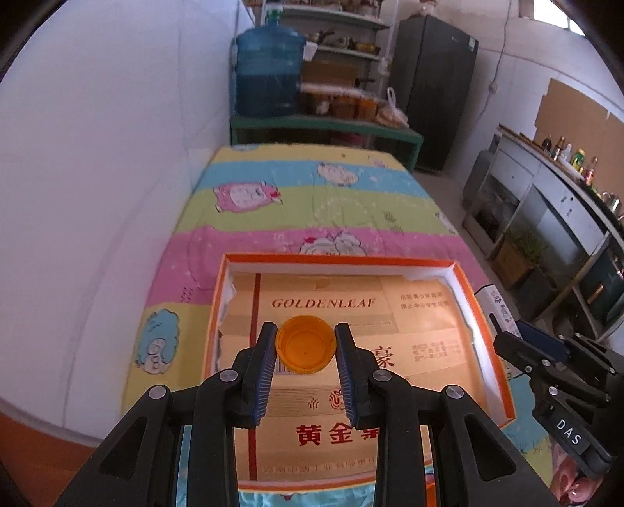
Prompt: What distance is the spot at [496, 309] from the camera at (millimetres)? Roughly is fine. Leave out the unit.
Response: 139

Prompt: What distance is the spot at [236, 133] from the camera at (millimetres)? Roughly is fine. Leave out the unit.
Response: 799

Prompt: What distance is the spot at [109, 256] from the camera at (millimetres)? Roughly is fine. Leave out the unit.
Response: 171

